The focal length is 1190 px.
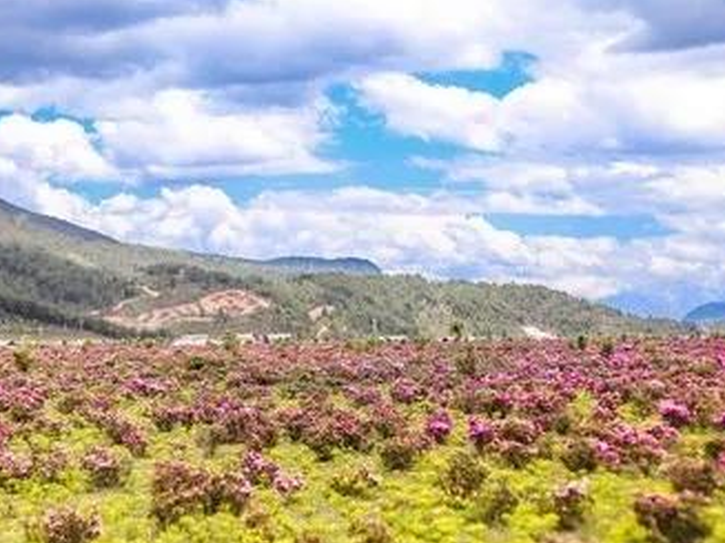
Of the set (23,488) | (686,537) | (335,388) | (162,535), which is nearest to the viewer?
(686,537)

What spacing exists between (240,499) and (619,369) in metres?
30.0

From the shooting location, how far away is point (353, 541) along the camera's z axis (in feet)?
89.2

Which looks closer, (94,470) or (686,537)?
(686,537)

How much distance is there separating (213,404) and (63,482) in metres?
13.4

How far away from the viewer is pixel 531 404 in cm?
4446

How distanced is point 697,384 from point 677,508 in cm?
2327

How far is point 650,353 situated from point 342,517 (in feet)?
127

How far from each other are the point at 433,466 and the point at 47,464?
459 inches

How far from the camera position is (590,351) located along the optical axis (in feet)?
234

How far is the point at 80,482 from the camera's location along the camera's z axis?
36367 millimetres

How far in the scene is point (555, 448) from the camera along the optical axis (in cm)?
3614

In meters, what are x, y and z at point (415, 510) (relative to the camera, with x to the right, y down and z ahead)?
(1.35, 6.03, 30.12)

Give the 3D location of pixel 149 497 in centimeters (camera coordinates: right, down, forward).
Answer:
(-597, 636, 3395)

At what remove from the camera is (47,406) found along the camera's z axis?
51.8 meters

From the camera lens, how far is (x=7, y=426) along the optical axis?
4500 centimetres

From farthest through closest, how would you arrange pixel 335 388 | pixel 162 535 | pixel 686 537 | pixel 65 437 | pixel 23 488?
1. pixel 335 388
2. pixel 65 437
3. pixel 23 488
4. pixel 162 535
5. pixel 686 537

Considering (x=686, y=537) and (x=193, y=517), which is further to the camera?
(x=193, y=517)

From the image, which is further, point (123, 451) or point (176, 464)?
point (123, 451)

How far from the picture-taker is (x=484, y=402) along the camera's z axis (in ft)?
152

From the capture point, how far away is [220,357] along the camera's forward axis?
72259 millimetres

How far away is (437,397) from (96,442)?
48.0 ft

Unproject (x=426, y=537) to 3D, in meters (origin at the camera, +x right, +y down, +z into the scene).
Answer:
(1.48, 6.07, 27.27)
